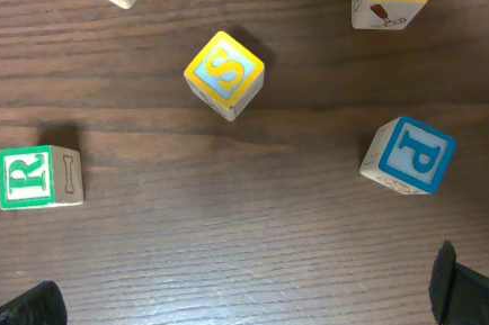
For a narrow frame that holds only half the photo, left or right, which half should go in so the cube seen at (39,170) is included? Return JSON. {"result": "left"}
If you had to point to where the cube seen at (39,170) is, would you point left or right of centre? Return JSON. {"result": "left"}
